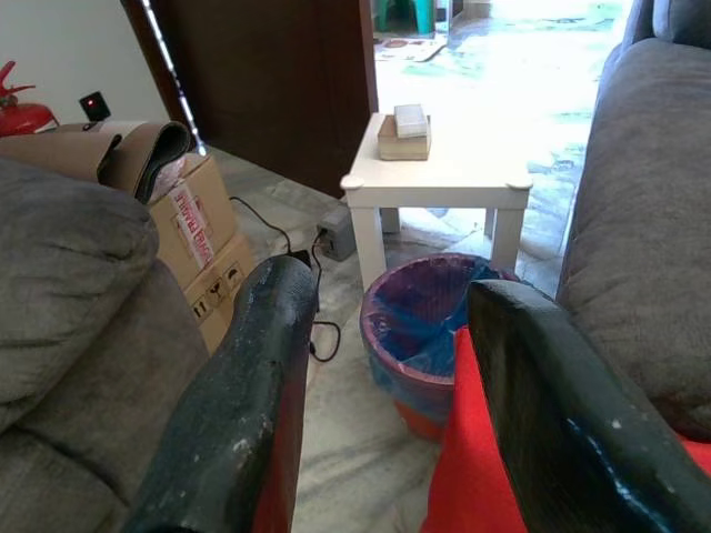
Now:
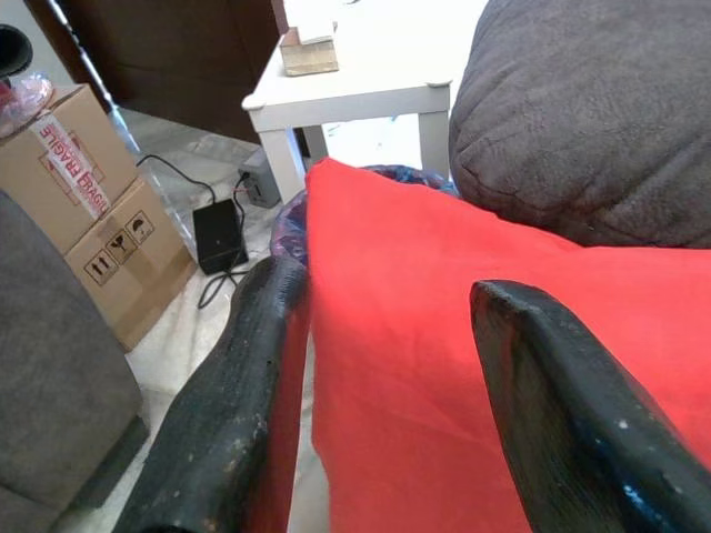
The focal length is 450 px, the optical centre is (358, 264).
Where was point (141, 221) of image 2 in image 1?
[235, 271]
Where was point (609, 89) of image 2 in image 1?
[700, 323]
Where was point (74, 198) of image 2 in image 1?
[190, 251]
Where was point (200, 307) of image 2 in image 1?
hidden
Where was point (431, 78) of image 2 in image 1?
[512, 177]
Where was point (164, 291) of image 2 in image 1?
hidden
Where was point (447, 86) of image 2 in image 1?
[526, 190]
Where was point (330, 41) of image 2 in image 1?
[424, 137]
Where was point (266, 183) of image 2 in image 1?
[340, 240]
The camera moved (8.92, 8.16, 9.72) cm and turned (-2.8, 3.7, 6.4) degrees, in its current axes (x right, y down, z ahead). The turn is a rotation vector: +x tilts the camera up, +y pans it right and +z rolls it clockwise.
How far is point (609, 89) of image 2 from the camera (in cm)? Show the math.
Same point in image 1: (700, 323)
Lens distortion: small
Without the rotation = (700, 323) rotated by (2.8, -3.7, -6.4) degrees = (658, 264)
Parallax in y = 264 - 89 = 175 px
Pixels from centre = 264 - 264 = 0 px
Depth = (focal length * move down - pixels from centre * move ahead) / parallax = (450 * 8.16 - 0 * 9.72) / 175 = (3672 - 0) / 175 = 3672 / 175 = 21.0 cm
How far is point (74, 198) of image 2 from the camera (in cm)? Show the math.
Same point in image 1: (190, 251)
Lens distortion: small
Without the rotation = (190, 251) rotated by (2.8, -3.7, -6.4) degrees = (154, 249)
Parallax in x = 154 - 74 = 80 px
Pixels from centre = 154 - 358 = -204 px
Depth = (focal length * move right - pixels from centre * move ahead) / parallax = (450 * 8.92 - (-204) * 9.72) / 80 = (4014 - (-1982.88)) / 80 = 5996.88 / 80 = 75.0 cm
